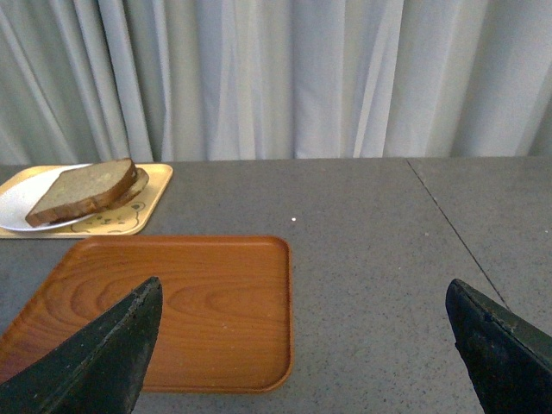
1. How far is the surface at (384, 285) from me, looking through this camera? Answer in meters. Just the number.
0.422
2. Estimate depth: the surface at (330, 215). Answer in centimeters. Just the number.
55.2
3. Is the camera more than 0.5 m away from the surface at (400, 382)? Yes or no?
No.
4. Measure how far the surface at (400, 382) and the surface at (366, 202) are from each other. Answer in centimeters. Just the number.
31.8
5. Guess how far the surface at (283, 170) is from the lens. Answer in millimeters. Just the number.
689
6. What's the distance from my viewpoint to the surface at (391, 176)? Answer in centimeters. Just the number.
66.1
